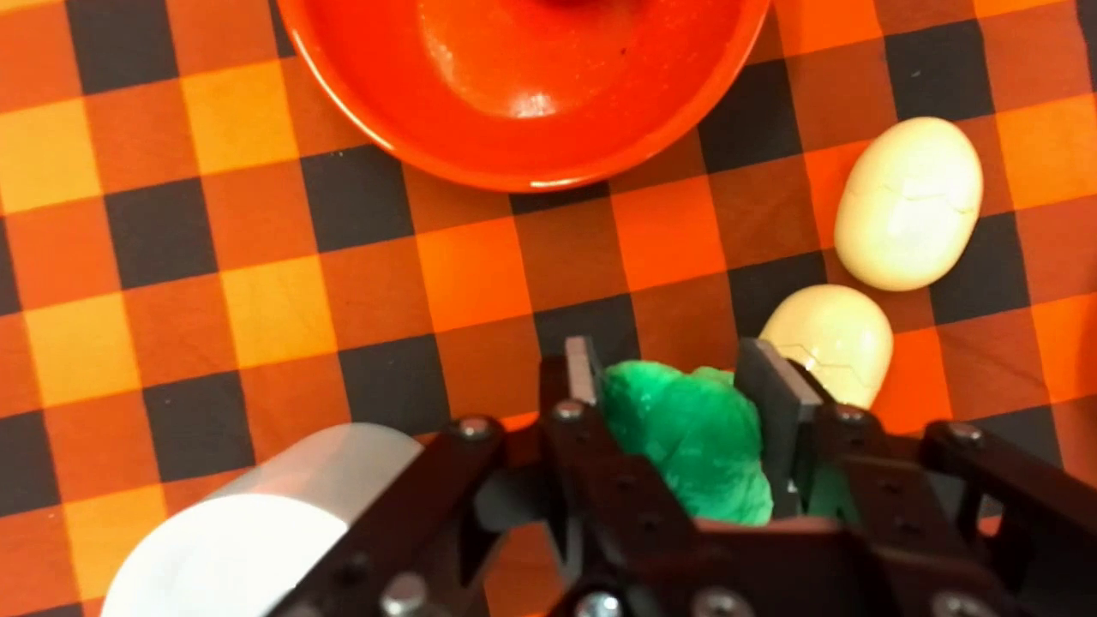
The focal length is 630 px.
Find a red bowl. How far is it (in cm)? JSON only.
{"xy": [524, 95], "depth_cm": 25.2}
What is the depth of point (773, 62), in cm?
25.4
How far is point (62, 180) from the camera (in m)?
0.25
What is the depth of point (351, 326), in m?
0.26
